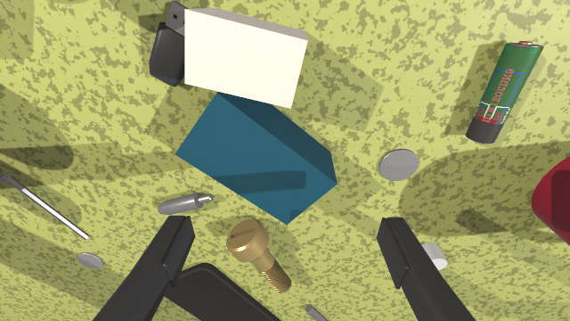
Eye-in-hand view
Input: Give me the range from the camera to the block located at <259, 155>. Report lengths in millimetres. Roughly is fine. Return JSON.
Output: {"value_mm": 126}
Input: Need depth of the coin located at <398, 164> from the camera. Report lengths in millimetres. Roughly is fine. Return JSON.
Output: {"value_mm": 162}
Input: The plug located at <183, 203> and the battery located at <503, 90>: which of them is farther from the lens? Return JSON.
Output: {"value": "plug"}
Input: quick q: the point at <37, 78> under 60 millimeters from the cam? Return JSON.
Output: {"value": false}
